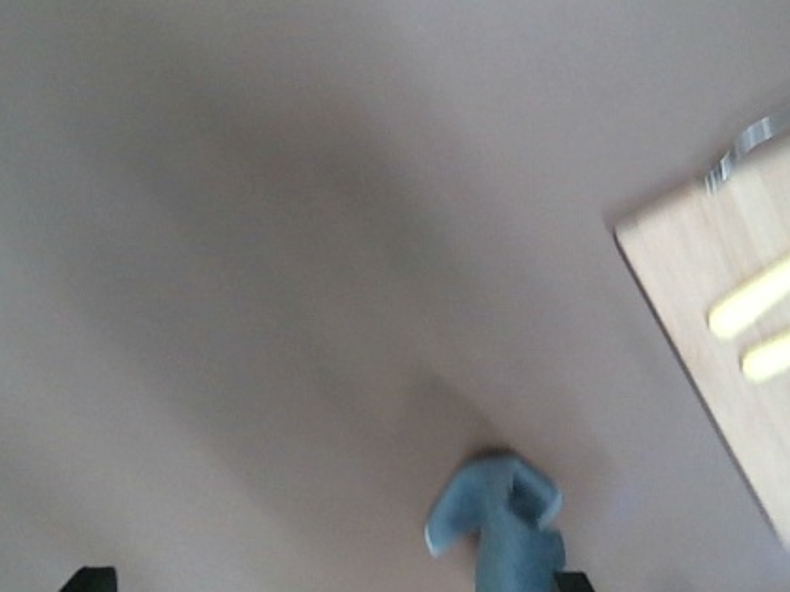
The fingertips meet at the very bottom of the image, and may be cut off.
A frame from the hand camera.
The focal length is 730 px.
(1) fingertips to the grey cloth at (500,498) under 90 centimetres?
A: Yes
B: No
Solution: A
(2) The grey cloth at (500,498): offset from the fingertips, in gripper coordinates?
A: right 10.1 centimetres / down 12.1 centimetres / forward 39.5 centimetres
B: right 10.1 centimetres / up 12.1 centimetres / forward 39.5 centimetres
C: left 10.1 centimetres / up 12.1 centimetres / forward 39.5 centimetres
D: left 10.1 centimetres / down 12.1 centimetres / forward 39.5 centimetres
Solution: A
